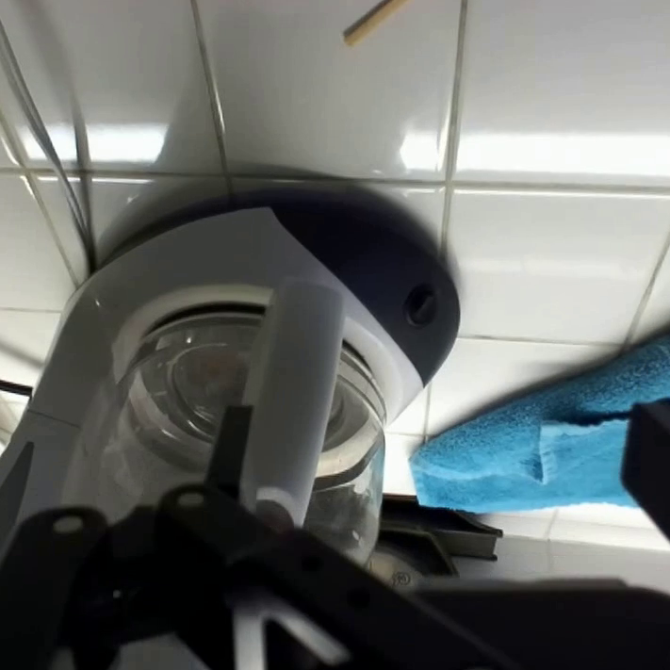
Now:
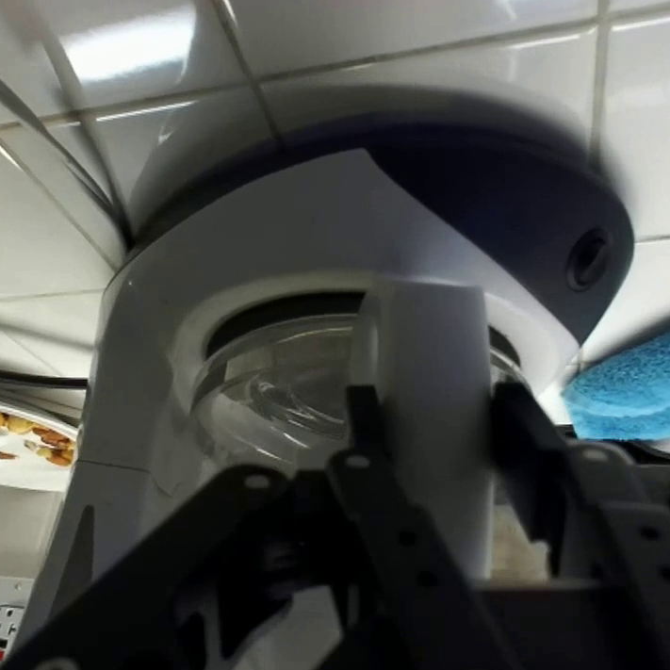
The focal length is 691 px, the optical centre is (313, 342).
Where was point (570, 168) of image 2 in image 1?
[422, 270]
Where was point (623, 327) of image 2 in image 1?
[457, 407]
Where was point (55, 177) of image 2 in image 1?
[61, 213]
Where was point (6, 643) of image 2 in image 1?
out of view
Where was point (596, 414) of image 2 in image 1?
[432, 475]
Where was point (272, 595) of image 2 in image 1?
on the gripper
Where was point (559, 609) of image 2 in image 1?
on the gripper
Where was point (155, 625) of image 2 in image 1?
on the gripper
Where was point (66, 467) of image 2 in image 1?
out of view
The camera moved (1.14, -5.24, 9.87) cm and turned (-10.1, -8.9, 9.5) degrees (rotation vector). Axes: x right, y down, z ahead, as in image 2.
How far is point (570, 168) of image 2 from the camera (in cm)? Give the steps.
Match in image 1: (422, 270)
Lens distortion: small
Corrected for the turn = (422, 270) rotated by (10.1, 8.9, -9.5) degrees = (517, 110)
Disparity in y = 110 - 168 = -58 px
Pixels from centre = 110 - 342 = -232 px
Depth = (focal length × move down - pixels from centre × move ahead) / disparity = (691 × (-5.24) - (-232) × 9.87) / (-58) = (-3620.84 - (-2289.84)) / (-58) = -1331 / (-58) = 22.9 cm
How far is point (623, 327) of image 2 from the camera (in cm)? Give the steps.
Match in image 1: (457, 407)
Lens distortion: small
Corrected for the turn = (457, 407) rotated by (10.1, 8.9, -9.5) degrees = (573, 250)
Disparity in y = 250 - 327 = -77 px
Pixels from centre = 250 - 342 = -92 px
Depth = (focal length × move down - pixels from centre × move ahead) / disparity = (691 × (-5.24) - (-92) × 9.87) / (-77) = (-3620.84 - (-908.04)) / (-77) = -2712.8 / (-77) = 35.2 cm
